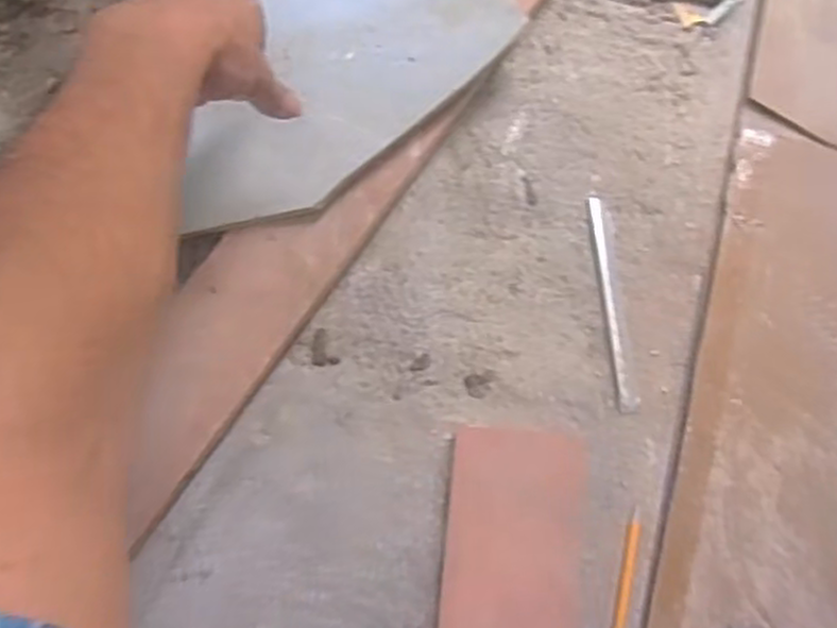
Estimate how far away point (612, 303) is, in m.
0.655
